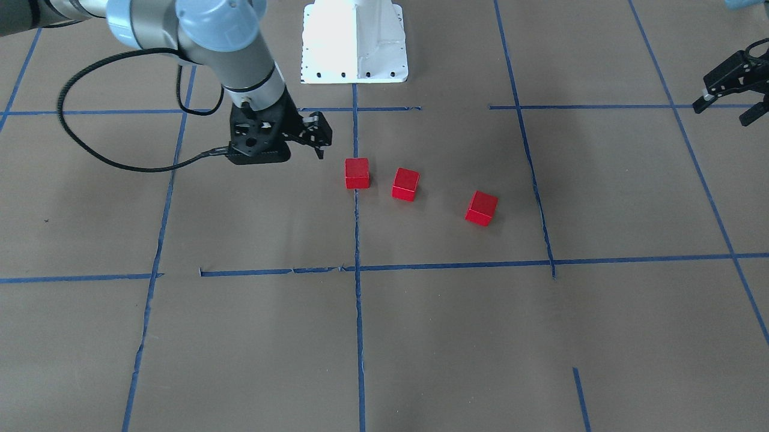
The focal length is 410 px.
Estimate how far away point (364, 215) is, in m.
0.88
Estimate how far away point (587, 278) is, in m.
0.85
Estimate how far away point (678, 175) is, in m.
0.96
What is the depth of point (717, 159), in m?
0.98
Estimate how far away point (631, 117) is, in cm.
102.4
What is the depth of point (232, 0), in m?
0.44
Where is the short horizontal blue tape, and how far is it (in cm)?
(116, 276), 80.9 cm
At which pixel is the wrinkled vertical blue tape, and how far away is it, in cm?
(522, 129), 99.7 cm
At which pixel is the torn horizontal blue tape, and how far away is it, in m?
(246, 272), 0.820 m
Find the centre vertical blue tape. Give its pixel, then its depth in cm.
(360, 346), 77.6 cm
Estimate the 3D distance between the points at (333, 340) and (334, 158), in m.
0.40
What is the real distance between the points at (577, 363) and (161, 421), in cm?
74.9
